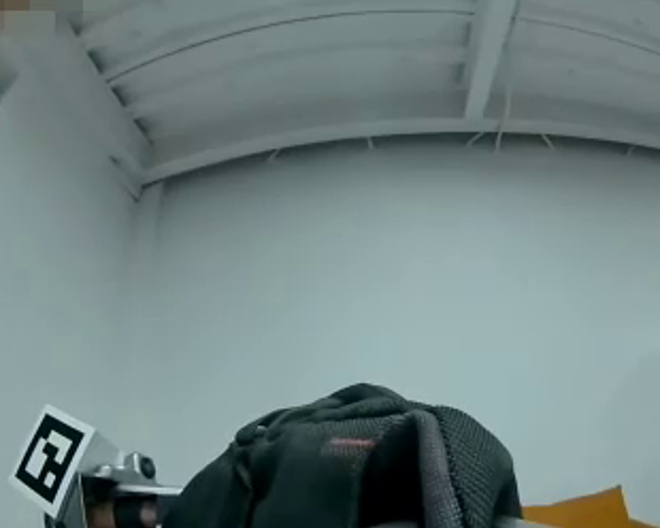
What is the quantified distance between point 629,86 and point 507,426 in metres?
2.212

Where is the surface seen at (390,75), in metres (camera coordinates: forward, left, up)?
(1.728, -0.255, 1.026)

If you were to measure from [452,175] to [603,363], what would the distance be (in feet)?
4.308

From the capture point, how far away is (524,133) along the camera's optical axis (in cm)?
170.2

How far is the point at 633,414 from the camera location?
3.018 ft

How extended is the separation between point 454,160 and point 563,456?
1.711m

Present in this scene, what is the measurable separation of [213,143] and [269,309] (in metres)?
1.039

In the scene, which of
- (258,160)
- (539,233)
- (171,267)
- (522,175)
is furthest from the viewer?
(258,160)

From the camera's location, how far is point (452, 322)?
1372 mm

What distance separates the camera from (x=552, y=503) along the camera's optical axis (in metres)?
0.861

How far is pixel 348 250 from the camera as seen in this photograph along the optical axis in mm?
1676

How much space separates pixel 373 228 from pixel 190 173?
4.297 feet

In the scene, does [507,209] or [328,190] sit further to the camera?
[328,190]

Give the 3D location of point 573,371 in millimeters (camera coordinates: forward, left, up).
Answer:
(1110, -1085, -448)

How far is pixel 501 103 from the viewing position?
1.673m

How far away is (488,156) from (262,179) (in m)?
1.318

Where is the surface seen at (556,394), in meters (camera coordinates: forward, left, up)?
(1.084, -0.975, -0.548)

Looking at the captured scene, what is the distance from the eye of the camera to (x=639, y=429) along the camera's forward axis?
87.5cm

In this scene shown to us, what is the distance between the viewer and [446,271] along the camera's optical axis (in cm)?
150.2

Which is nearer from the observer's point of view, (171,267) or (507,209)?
(507,209)

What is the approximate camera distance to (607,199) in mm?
1519

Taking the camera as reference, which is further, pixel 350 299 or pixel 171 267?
pixel 171 267

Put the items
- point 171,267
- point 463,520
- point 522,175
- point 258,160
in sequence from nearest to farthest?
point 463,520
point 522,175
point 171,267
point 258,160
